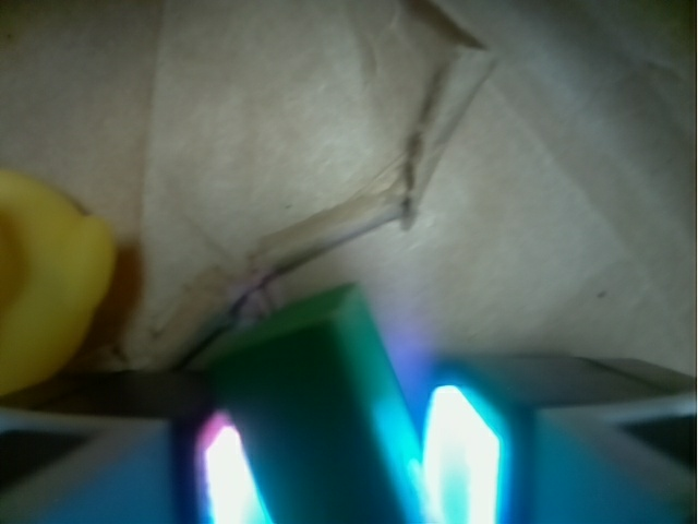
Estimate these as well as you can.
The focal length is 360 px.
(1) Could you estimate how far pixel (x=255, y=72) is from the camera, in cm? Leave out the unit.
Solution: 8.6
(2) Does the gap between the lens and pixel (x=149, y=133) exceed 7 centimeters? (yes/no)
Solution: Yes.
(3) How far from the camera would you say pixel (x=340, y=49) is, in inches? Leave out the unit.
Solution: 3.4
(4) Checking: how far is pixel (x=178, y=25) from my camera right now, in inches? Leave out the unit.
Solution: 3.4
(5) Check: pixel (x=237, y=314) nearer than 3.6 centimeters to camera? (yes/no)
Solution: No.
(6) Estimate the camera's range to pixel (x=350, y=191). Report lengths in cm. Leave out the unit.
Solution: 8.7
